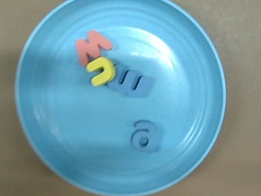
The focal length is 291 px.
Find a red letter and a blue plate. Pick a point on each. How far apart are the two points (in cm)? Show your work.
Red letter: at (91, 46), depth ≈ 27.8 cm
Blue plate: at (68, 125), depth ≈ 30.4 cm
Gap in the image plane ≈ 8.1 cm
Depth gap = 30.4 − 27.8 = 2.6 cm
Straight-line distance = √(gap in the image plane² + depth gap²) = √(8.1² + 2.6²) = 8.5 cm
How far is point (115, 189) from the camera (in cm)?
30.7
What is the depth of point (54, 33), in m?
0.271
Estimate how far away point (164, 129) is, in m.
0.303
